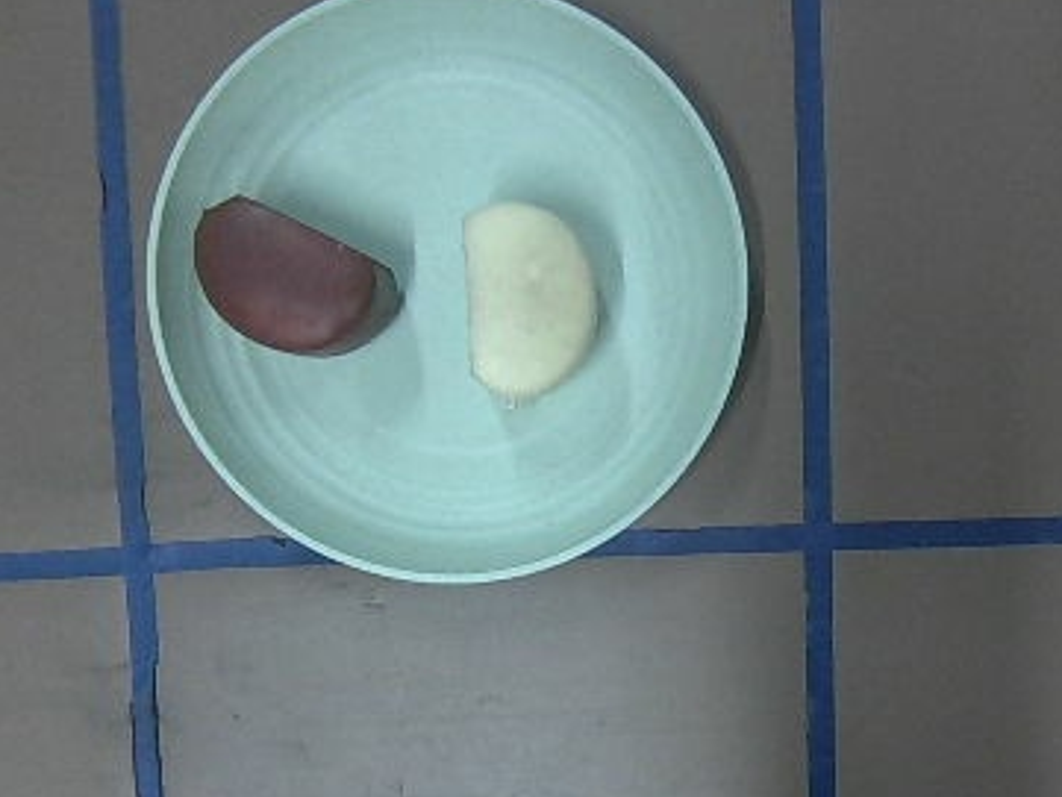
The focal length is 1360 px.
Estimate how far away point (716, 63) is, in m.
0.474
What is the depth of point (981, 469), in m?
0.485
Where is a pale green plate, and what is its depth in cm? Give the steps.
Pixel: (401, 104)
Endpoints: (148, 279), (745, 279)
Size in pixels = 745 - 148 = 597 px
Actual size ≈ 19.9 cm
Depth = focal length × actual size / size in pixels = 1360 × 19.9 / 597 = 45.3 cm
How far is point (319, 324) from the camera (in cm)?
43.8
